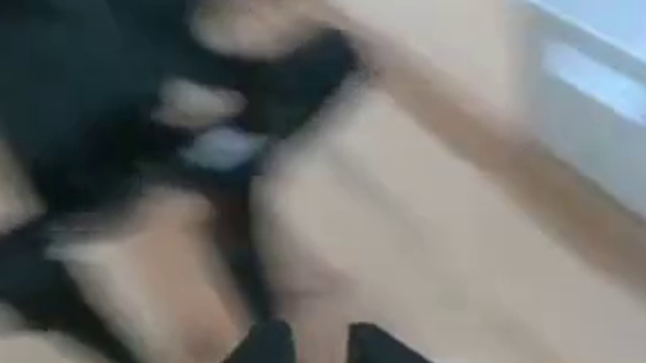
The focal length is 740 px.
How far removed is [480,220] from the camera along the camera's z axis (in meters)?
0.37

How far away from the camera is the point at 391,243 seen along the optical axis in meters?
0.36

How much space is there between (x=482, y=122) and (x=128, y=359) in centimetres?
26.6

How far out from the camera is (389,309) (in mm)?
332

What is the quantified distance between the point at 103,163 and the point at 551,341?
19.8 centimetres

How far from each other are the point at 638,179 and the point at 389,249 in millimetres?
116

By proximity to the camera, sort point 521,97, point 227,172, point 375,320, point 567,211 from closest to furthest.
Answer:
point 227,172
point 375,320
point 567,211
point 521,97

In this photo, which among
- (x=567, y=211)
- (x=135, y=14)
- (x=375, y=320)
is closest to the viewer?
(x=135, y=14)

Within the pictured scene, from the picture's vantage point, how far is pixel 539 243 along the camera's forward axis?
0.36m

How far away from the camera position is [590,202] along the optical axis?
0.37 metres

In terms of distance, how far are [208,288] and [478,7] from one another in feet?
0.94

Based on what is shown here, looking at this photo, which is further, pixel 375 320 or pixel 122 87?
pixel 375 320

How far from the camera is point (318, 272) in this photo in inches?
13.83

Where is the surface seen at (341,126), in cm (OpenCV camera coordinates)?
(0.9, -3.1, 43.5)

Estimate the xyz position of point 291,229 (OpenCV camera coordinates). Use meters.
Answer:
(-0.017, 0.024, 0.376)

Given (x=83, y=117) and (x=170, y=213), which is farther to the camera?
(x=170, y=213)

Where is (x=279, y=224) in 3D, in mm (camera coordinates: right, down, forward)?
(-23, 22, 378)

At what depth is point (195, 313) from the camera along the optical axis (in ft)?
1.11

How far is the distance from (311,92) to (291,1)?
1.062 feet

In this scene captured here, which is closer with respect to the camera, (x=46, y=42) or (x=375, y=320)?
(x=46, y=42)

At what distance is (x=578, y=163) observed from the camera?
0.39m

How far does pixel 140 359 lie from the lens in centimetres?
22.6
